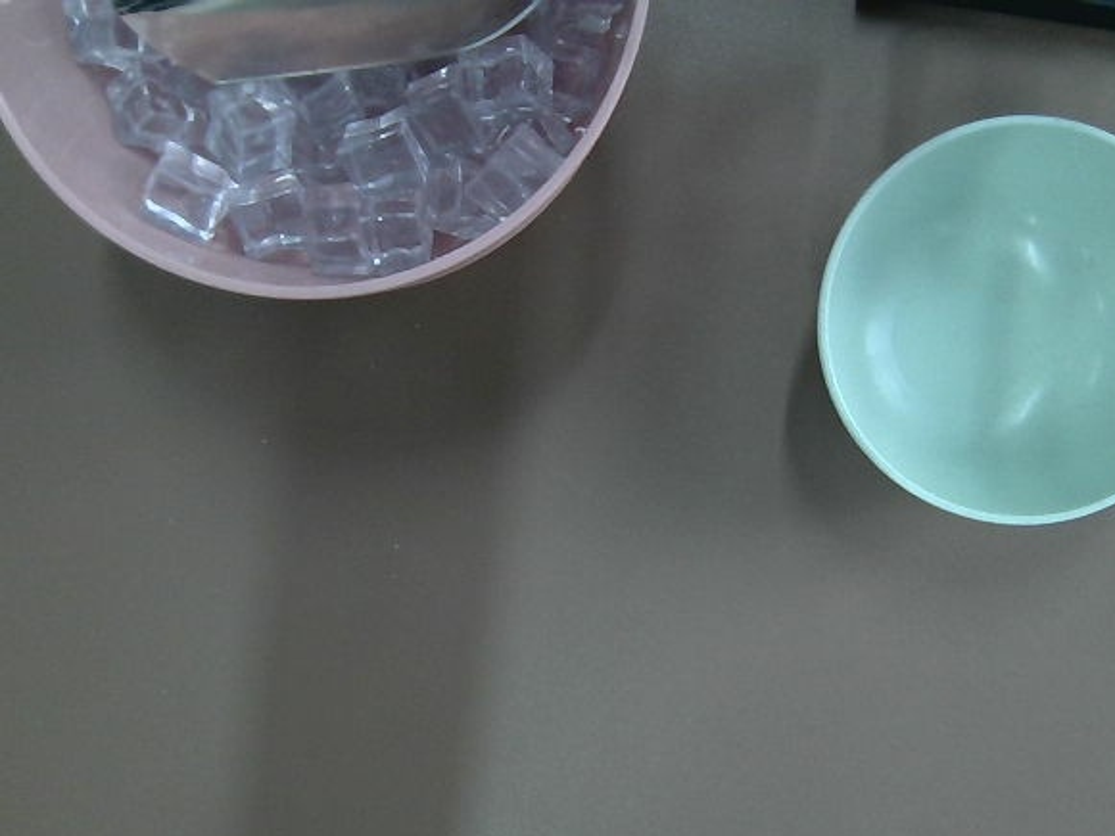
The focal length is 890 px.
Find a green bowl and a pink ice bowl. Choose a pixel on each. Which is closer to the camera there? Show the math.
Green bowl: at (1023, 317), depth ≈ 34.3 cm
Pink ice bowl: at (327, 154), depth ≈ 29.5 cm
Comparison: 29.5 < 34.3
Closer: pink ice bowl
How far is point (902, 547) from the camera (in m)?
0.356
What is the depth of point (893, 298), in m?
0.342
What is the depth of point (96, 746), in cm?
35.8
